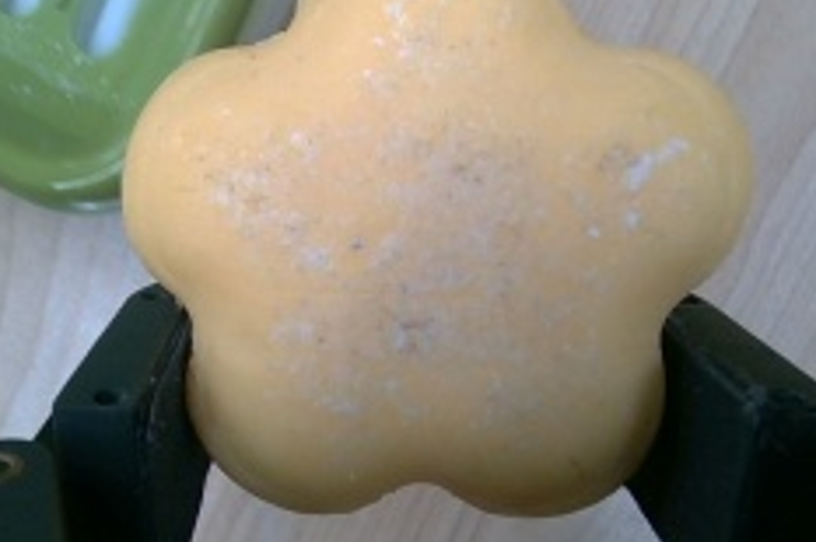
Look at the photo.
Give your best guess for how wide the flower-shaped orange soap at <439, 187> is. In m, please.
0.053
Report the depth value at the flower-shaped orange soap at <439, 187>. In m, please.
0.062
